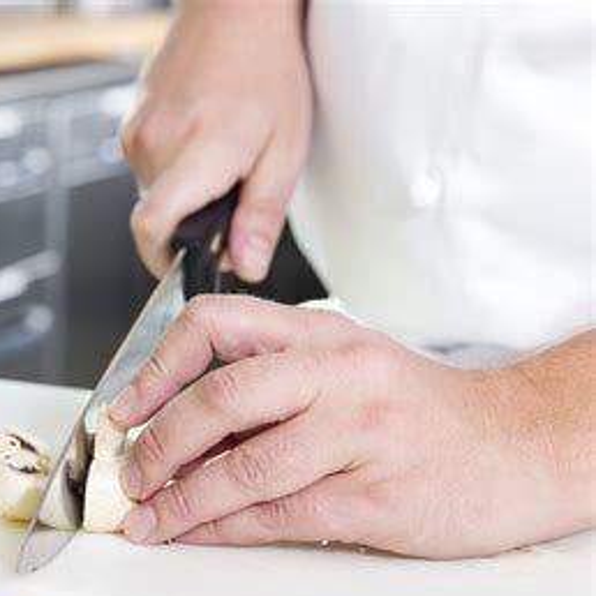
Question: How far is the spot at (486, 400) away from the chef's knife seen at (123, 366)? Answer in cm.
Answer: 16.6 cm

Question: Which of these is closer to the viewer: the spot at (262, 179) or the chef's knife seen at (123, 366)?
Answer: the chef's knife seen at (123, 366)

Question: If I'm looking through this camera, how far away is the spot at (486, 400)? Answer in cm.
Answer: 109.7 cm

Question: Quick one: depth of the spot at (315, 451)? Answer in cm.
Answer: 107.3 cm

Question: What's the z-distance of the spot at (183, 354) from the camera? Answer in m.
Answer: 1.112 m

